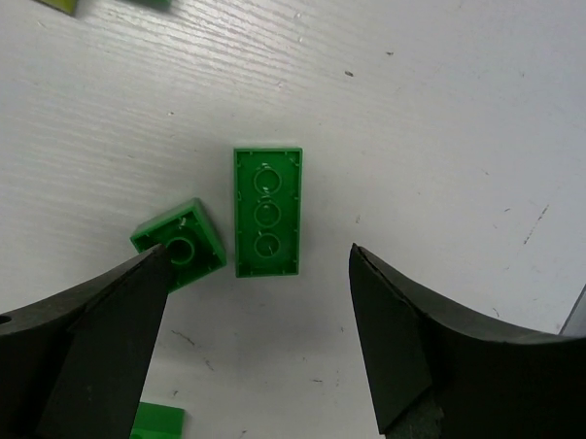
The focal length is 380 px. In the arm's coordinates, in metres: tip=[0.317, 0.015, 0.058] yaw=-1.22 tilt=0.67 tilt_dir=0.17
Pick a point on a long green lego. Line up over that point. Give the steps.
Long green lego: pixel (268, 212)
Spot straight below the gripper: (251, 226)
Gap right in the picture ≈ 0.009 m
Gap up in the picture ≈ 0.007 m
Picture right, in the arm's axes = (cos(yaw), sin(yaw)) = (cos(-1.22), sin(-1.22)) = (0.344, -0.939)
Picture up, in the arm's axes = (-sin(yaw), cos(yaw)) = (0.939, 0.344)
Move = gap right × picture right + gap up × picture up = 0.009 × (0.344, -0.939) + 0.007 × (0.939, 0.344) = (0.010, -0.006) m
Target = tip + move = (0.317, 0.015) + (0.010, -0.006) = (0.327, 0.009) m
Distance to move = √(0.010² + (-0.006)²) = 0.012 m
Lined up already (within 0.02 m)? 0.012 < 0.02, so yes
